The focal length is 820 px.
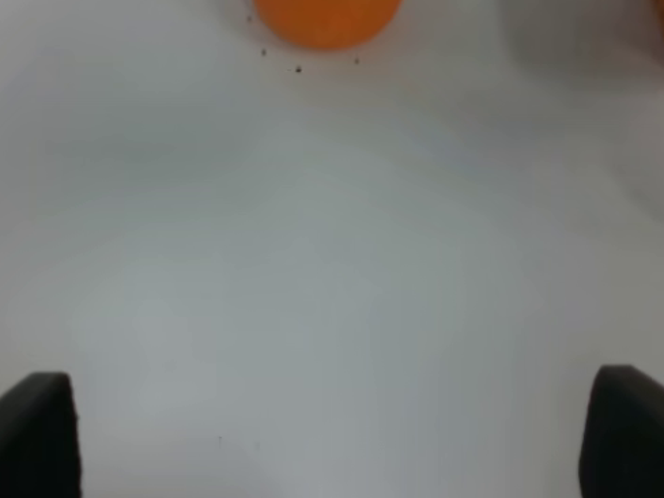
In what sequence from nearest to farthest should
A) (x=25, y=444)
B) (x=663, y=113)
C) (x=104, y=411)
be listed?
(x=25, y=444) → (x=104, y=411) → (x=663, y=113)

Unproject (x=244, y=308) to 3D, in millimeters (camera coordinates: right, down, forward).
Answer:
(-40, 27, 375)

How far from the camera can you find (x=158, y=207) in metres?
0.40

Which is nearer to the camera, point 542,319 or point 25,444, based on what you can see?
point 25,444

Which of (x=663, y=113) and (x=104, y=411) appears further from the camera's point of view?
(x=663, y=113)

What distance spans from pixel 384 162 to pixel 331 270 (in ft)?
0.22

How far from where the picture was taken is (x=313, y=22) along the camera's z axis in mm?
420

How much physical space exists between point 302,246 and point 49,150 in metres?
0.14

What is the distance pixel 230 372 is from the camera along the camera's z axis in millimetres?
362

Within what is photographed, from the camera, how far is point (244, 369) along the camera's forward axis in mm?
363

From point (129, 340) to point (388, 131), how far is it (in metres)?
0.17

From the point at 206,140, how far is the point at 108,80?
0.07m

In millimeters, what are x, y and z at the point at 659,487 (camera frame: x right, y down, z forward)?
(40, 29, 103)

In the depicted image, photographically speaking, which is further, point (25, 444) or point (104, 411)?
point (104, 411)

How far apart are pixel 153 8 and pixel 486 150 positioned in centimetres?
20.1

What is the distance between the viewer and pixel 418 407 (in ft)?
1.17

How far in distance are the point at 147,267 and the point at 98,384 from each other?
0.06m

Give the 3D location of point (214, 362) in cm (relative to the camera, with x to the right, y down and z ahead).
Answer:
(-5.2, 5.0, 36.4)

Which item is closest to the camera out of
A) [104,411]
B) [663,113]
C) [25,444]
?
[25,444]

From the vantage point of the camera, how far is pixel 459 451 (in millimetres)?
350

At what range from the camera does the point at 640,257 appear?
1.286 ft

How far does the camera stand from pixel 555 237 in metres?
0.40

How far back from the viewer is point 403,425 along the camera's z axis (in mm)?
354
